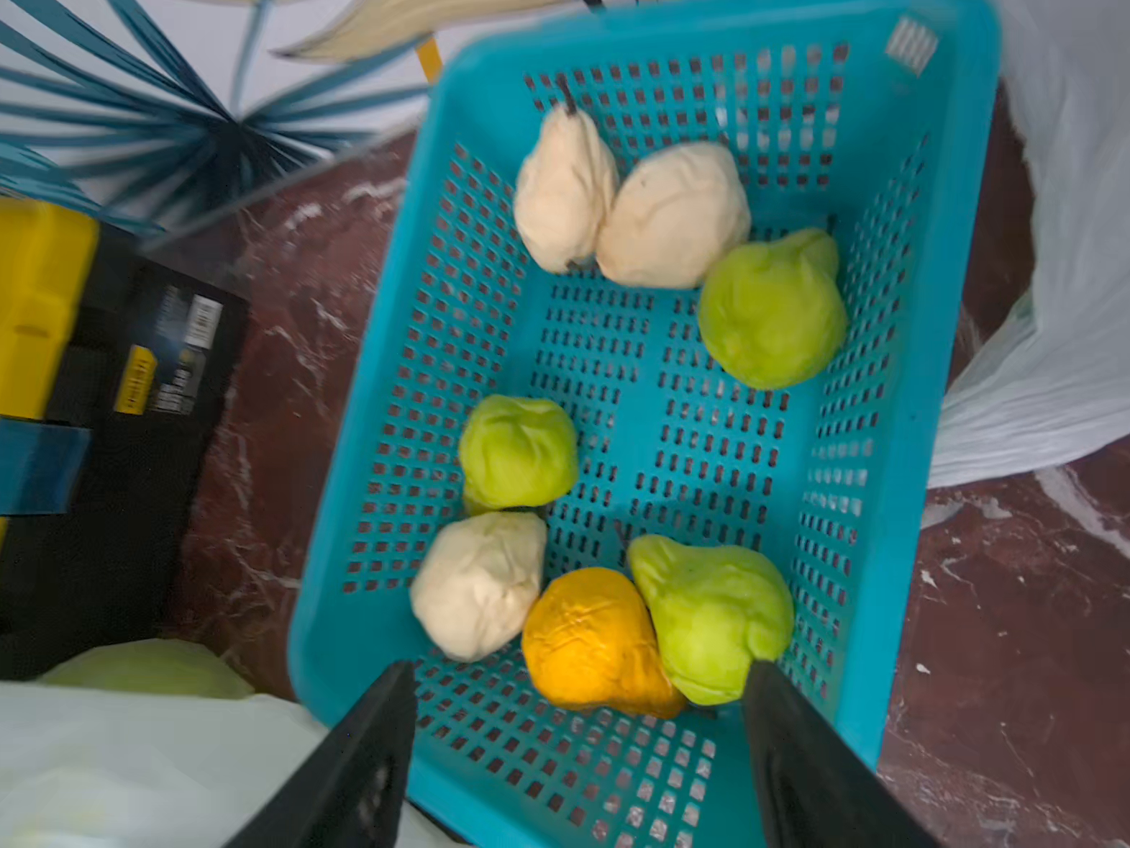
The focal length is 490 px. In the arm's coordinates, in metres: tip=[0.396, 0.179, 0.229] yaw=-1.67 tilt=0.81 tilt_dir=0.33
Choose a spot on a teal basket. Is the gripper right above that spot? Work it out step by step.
Teal basket: at (840, 84)
Spot straight below the gripper: (702, 609)
Offset right in the picture: about 0.078 m
Offset up in the picture: about 0.214 m
Picture right, in the arm's axes = (cos(yaw), sin(yaw)) = (cos(-1.67), sin(-1.67)) = (-0.099, -0.995)
Picture up, in the arm's axes = (-sin(yaw), cos(yaw)) = (0.995, -0.099)
Move = offset right * picture right + offset up * picture up = 0.078 * (-0.099, -0.995) + 0.214 * (0.995, -0.099) = (0.205, -0.099) m
Goal = tip + move = (0.396, 0.179) + (0.205, -0.099) = (0.601, 0.080) m
Distance to move = sqrt(0.205^2 + (-0.099)^2) = 0.228 m
Lined up (within 0.02 m)? 0.228 >= 0.02, so no
